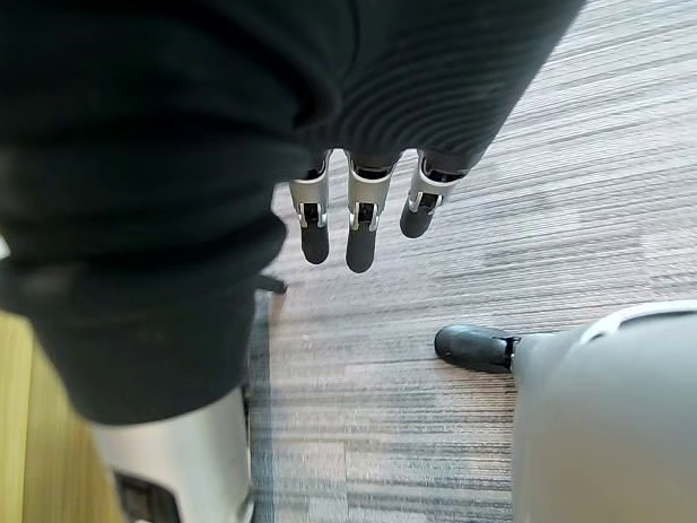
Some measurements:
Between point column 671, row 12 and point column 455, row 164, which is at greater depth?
Point column 671, row 12
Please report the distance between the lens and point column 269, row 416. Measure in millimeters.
Around 607 mm
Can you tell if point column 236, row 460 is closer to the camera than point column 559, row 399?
Yes
